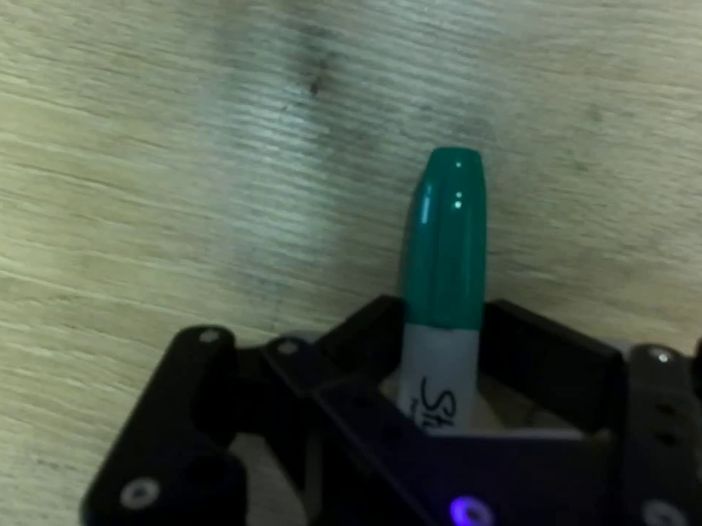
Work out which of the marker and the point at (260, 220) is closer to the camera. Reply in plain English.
Comparing the marker and the point at (260, 220), the smaller distance from the camera belongs to the marker.
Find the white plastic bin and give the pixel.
I can't find the white plastic bin in this picture.
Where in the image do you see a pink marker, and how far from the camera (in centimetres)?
I don't see the pink marker anywhere in the frame.
